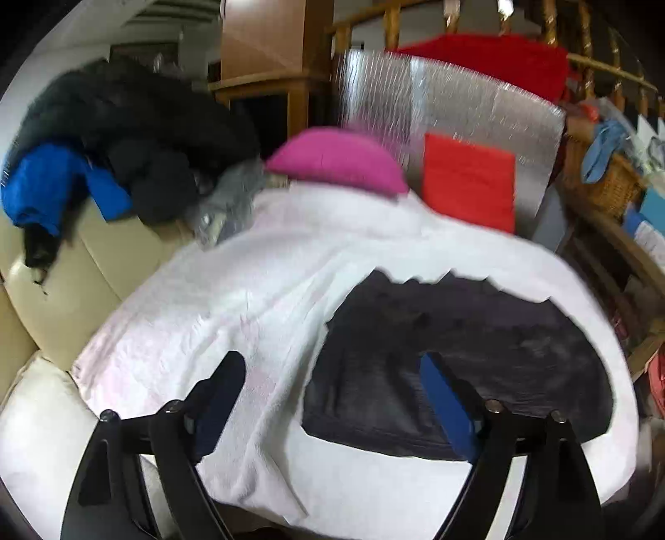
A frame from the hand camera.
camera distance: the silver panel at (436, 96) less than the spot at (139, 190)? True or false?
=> False.
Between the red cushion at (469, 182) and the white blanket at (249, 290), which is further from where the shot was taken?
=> red cushion
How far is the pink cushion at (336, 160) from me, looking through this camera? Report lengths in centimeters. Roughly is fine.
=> 62
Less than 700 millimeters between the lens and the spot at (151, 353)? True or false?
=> True.
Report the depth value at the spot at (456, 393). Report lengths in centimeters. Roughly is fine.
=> 8
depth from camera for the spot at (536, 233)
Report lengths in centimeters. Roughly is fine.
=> 93
